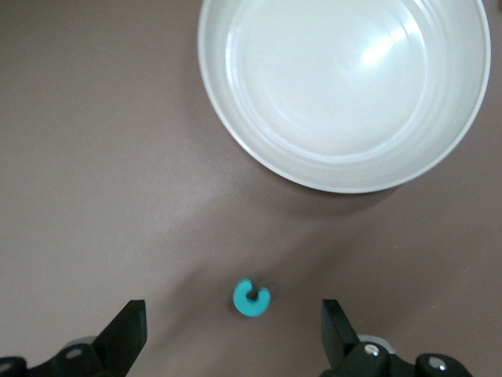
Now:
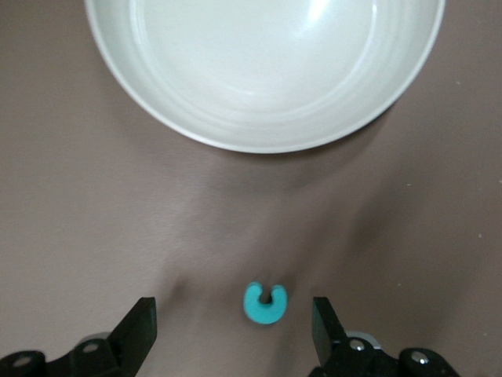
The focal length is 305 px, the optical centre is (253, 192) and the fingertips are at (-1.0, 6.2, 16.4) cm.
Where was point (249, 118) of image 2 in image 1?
[291, 147]
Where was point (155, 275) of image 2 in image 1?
[170, 247]
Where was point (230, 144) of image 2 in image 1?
[268, 163]
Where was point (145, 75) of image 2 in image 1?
[223, 82]
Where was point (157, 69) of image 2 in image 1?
[233, 81]
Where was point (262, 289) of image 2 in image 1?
[252, 286]
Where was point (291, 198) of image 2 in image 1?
[300, 222]
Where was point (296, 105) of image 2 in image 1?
[332, 152]
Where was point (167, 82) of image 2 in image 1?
[238, 93]
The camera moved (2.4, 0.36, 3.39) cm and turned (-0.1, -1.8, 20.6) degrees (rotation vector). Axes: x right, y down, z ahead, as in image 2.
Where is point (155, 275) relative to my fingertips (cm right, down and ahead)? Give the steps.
Match in image 1: (170, 247)
Lens distortion: small
With the camera's turn undone = (170, 247) rotated by (0.1, 1.8, -20.6) degrees = (204, 270)
Disparity in x = 204 - 155 = 49 px
Pixels from centre = 204 - 253 = -49 px
Depth = (focal length × move right - pixels from centre × move ahead) / disparity = (305 × 2.4 - (-49) × 3.39) / 49 = (732 - (-166.11)) / 49 = 898.11 / 49 = 18.3 cm
Right of the camera = (x - centre x) × depth / focal length = (155 - 253) × 18.3 / 305 = -5.9 cm
Down from the camera = (y - centre y) × depth / focal length = (275 - 192) × 18.3 / 305 = 5.0 cm
From the fingertips = (right, down, depth) - fingertips = (-5.9, 5.0, 18.3) - (-1.0, 6.2, 16.4) = (-4.9, -1.2, 1.9) cm
If I closed now, would that point be between the fingertips? no
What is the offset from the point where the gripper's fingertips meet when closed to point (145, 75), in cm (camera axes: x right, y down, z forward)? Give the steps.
Match in image 1: (223, 82)
Lens distortion: small
With the camera's turn undone = (223, 82) rotated by (0.1, 1.8, -20.6) degrees = (196, 98)
Disparity in x = 196 - 145 = 51 px
Pixels from centre = 196 - 253 = -57 px
Depth = (focal length × move right - pixels from centre × move ahead) / disparity = (305 × 2.4 - (-57) × 3.39) / 51 = (732 - (-193.23)) / 51 = 925.23 / 51 = 18.1 cm
Right of the camera = (x - centre x) × depth / focal length = (145 - 253) × 18.1 / 305 = -6.4 cm
Down from the camera = (y - centre y) × depth / focal length = (75 - 192) × 18.1 / 305 = -6.9 cm
From the fingertips = (right, down, depth) - fingertips = (-6.4, -6.9, 18.1) - (-1.0, 6.2, 16.4) = (-5.4, -13.1, 1.7) cm
If I closed now, would that point be between the fingertips? no
